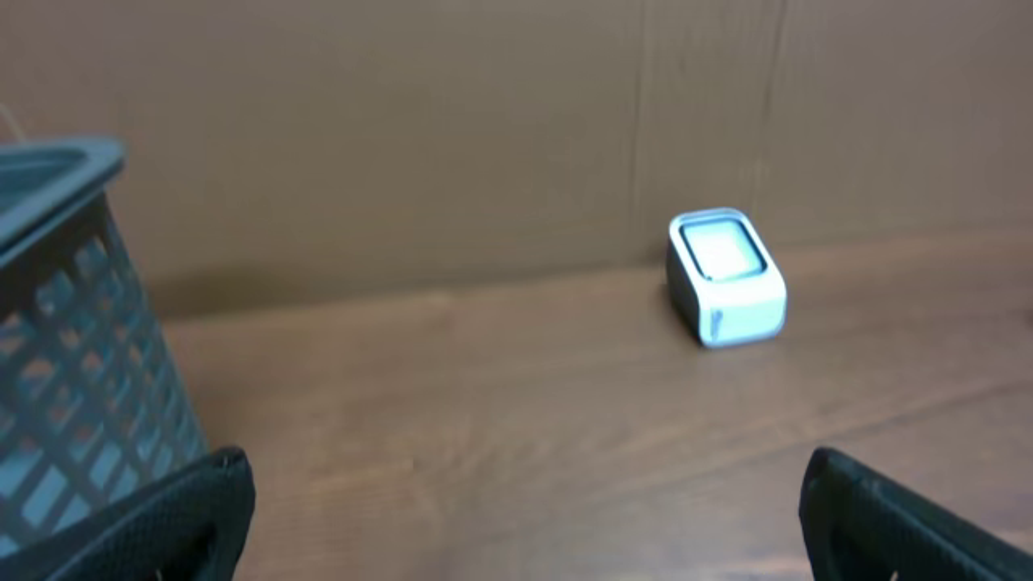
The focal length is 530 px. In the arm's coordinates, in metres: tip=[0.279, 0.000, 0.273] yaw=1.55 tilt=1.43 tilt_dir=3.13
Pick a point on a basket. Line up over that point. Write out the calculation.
Basket: pixel (99, 420)
Spot straight below the gripper: below the picture
Gap right in the picture ≈ -0.240 m
Gap up in the picture ≈ 0.135 m
Picture right, in the arm's axes = (cos(yaw), sin(yaw)) = (cos(1.55), sin(1.55)) = (0.021, 1.000)
Picture up, in the arm's axes = (-sin(yaw), cos(yaw)) = (-1.000, 0.021)
Move = gap right × picture right + gap up × picture up = -0.240 × (0.021, 1.000) + 0.135 × (-1.000, 0.021) = (-0.140, -0.237) m
Target = tip + move = (0.279, 0.000) + (-0.140, -0.237) = (0.139, -0.237) m
Distance to move = √((-0.140)² + (-0.237)²) = 0.275 m
Lined up before moving (within 0.02 m)? 0.275 ≥ 0.02, so no
